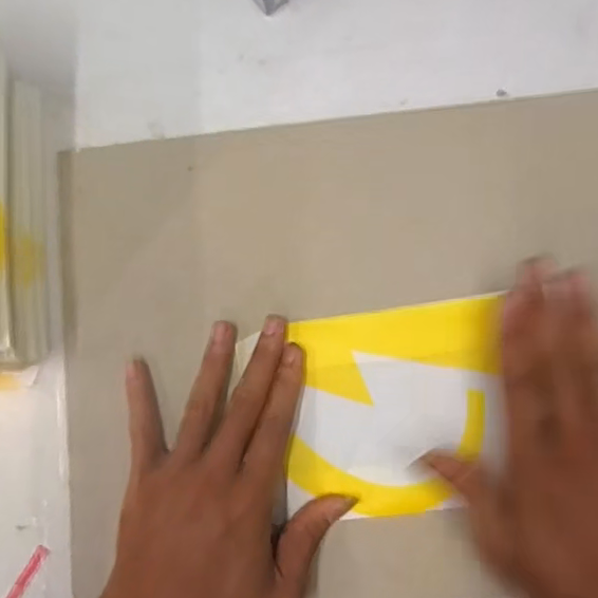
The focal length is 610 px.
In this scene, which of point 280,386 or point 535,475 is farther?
point 280,386

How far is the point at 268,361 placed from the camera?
346 millimetres

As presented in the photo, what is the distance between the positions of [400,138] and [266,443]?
0.190 metres

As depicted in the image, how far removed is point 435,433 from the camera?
13.40 inches

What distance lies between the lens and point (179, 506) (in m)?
0.318

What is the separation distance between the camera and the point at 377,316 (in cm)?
35.6

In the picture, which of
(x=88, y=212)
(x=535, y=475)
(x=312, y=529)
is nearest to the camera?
(x=535, y=475)

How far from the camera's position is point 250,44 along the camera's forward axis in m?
0.380

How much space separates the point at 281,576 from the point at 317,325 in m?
0.134

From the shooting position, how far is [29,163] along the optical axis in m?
0.370

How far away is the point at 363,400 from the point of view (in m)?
0.350

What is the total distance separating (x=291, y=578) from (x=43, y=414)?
0.175 m

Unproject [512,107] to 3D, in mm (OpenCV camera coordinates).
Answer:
(127, -114, 363)

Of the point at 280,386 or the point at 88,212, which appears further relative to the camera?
the point at 88,212

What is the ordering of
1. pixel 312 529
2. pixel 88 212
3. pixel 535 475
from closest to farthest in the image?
1. pixel 535 475
2. pixel 312 529
3. pixel 88 212

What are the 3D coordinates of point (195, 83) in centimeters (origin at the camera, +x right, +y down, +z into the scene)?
(-6.5, -13.5, 38.3)

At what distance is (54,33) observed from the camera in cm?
39.4

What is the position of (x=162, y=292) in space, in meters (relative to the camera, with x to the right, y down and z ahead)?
(-0.081, -0.004, 0.365)

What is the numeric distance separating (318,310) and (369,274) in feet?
0.119

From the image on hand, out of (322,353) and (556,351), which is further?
(322,353)

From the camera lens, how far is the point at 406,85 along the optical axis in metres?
0.367

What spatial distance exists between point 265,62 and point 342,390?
0.675ft

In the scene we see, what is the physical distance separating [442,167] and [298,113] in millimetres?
93
